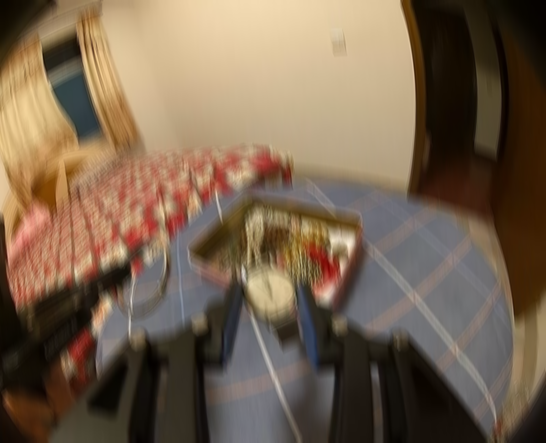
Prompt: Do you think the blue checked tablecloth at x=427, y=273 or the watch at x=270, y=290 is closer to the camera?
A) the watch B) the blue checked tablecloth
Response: A

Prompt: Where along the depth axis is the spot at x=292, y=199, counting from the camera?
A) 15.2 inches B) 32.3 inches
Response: A

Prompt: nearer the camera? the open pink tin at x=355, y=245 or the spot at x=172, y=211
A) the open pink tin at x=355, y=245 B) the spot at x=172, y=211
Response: A

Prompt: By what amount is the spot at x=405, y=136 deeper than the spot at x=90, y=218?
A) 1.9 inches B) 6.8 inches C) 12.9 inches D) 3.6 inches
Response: C

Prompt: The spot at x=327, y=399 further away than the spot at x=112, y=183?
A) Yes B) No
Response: B

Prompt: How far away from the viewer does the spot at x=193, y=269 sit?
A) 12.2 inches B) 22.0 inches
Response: A

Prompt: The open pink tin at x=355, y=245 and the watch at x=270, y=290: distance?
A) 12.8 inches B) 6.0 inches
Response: B

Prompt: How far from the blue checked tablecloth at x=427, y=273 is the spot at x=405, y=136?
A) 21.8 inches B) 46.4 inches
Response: B

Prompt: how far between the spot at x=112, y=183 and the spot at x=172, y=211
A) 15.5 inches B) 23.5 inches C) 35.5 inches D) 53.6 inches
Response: C

